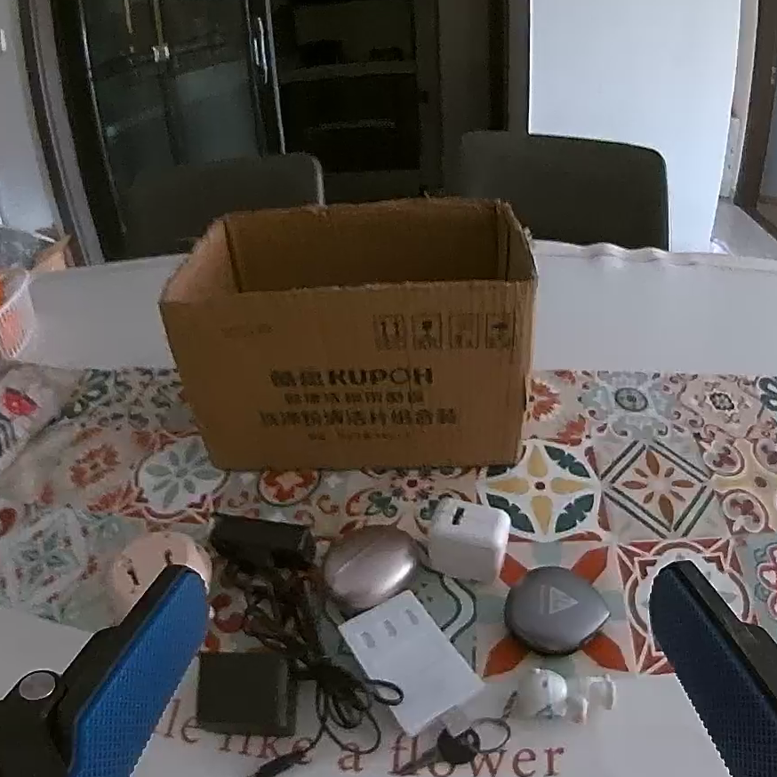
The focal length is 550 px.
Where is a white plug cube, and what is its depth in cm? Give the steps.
Location: (465, 536)
Opposite edges: (430, 532), (505, 549)
Apparent span = √((505 - 430)² + (549 - 532)²) = 77 px
Actual span ≈ 4.4 cm
Distance = focal length · actual span / apparent span = 550 · 4.4 / 77 = 31.4 cm
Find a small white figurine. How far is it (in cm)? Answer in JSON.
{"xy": [544, 696], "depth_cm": 24.2}
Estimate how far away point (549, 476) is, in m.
0.392
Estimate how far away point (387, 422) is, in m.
0.365
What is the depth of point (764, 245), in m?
2.615
